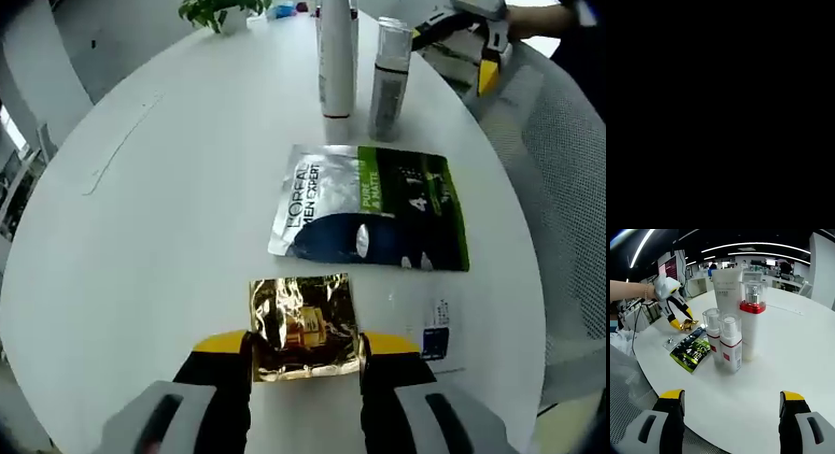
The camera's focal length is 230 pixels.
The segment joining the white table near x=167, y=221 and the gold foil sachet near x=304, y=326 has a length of 6.3 inches.
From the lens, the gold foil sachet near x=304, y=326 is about 4.7 inches away.
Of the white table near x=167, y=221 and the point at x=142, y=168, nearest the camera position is the white table near x=167, y=221.
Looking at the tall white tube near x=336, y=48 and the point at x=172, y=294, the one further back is the point at x=172, y=294.
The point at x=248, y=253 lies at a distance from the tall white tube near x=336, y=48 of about 6.7 inches.
